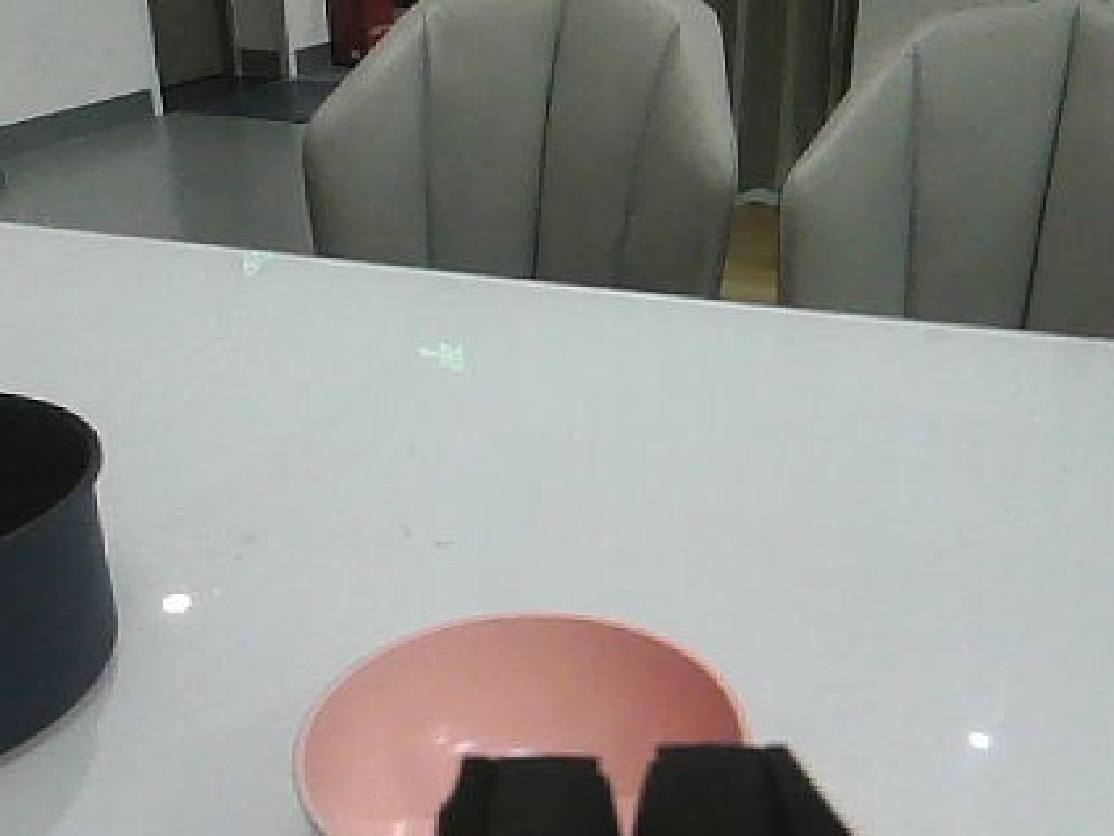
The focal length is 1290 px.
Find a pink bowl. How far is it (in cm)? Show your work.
Pixel: (508, 684)
Opposite edges: (307, 809), (710, 671)
Size in the image = √((710 - 307)² + (809 - 671)²) = 426 px
Actual size ≈ 13.4 cm
Distance from the camera = focal length · actual size / size in the image = 1290 · 13.4 / 426 = 40.6 cm
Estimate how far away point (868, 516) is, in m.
0.643
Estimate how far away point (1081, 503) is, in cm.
65.8
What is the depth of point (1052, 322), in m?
1.274
